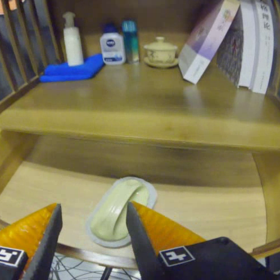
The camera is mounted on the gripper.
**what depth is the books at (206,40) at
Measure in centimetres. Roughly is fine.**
26

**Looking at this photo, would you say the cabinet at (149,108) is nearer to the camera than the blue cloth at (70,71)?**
yes

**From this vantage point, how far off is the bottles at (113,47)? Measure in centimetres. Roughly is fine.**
39

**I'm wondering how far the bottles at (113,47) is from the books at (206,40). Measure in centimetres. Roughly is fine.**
24

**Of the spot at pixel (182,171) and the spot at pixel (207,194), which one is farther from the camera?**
spot at pixel (182,171)

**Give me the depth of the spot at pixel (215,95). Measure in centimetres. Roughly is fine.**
29

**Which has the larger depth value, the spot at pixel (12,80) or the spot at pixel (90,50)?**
spot at pixel (90,50)

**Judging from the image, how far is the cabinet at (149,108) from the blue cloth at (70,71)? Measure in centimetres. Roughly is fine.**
23

